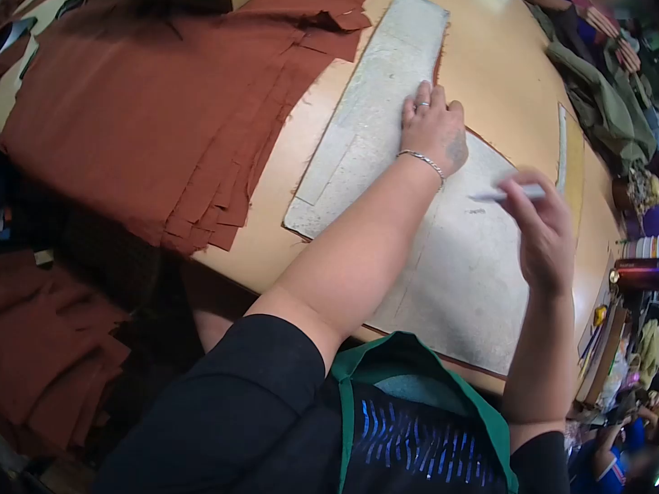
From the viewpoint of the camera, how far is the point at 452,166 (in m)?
0.259

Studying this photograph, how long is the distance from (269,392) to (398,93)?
341 mm

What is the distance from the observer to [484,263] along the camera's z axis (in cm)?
31.7

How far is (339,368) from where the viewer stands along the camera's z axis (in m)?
0.228

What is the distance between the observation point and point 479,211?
12.49 inches

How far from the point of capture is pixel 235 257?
0.909ft

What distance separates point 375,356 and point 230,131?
0.287 metres

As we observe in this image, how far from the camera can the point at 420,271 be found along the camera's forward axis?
30.2cm

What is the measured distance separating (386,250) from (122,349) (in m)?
0.494

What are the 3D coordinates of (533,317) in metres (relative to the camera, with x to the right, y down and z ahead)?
(0.195, 0.063, 0.204)

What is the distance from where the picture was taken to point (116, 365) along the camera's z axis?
0.349m

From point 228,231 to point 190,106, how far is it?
154 mm

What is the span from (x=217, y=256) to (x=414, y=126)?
25.6 cm

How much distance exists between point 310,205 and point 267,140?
0.280ft

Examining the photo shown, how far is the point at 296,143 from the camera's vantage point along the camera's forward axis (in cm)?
28.8

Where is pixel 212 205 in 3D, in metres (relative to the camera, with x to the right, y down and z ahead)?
(-0.118, -0.043, 0.266)

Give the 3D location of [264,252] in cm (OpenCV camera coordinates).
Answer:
(-6.6, 0.6, 28.1)

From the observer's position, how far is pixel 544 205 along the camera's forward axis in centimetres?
16.4
